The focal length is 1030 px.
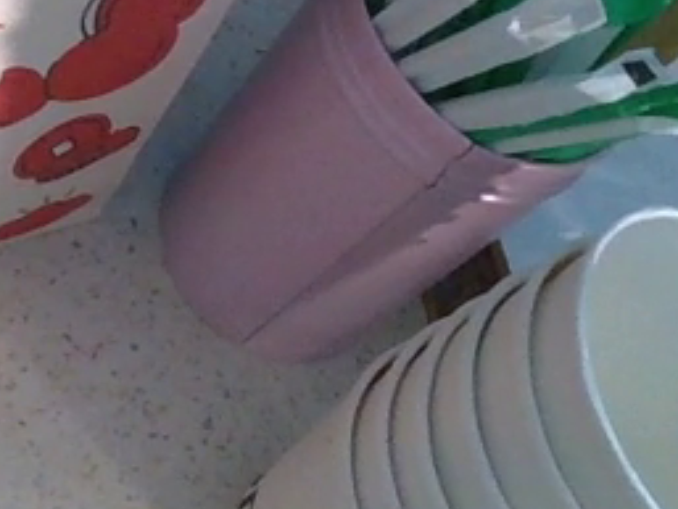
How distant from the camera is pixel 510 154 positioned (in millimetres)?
294

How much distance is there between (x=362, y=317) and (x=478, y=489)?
15.1 centimetres

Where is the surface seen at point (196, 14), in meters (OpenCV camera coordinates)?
(-0.041, -0.069, 0.289)

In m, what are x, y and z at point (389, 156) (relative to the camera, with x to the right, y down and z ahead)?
(0.014, -0.029, 0.301)

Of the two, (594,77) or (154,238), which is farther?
(154,238)

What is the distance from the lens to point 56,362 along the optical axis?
14.31 inches

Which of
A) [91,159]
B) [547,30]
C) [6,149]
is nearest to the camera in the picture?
[547,30]

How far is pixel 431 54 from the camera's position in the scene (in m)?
0.275

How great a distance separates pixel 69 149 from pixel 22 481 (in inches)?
4.41

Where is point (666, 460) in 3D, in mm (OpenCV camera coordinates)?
(80, 50, 273)

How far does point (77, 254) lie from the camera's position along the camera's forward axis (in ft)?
1.267

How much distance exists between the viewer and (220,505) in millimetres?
373

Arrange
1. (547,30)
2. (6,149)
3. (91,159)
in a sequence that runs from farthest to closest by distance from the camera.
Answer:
(91,159)
(6,149)
(547,30)

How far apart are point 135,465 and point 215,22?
0.524ft

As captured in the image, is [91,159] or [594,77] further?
[91,159]

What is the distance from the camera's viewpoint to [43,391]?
0.357 m

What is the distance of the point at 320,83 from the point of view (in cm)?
30.7

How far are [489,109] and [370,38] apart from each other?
40 mm

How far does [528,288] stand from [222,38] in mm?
273

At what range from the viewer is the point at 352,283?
0.355 meters

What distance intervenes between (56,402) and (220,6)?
15.3cm

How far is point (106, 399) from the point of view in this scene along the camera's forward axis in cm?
36.8
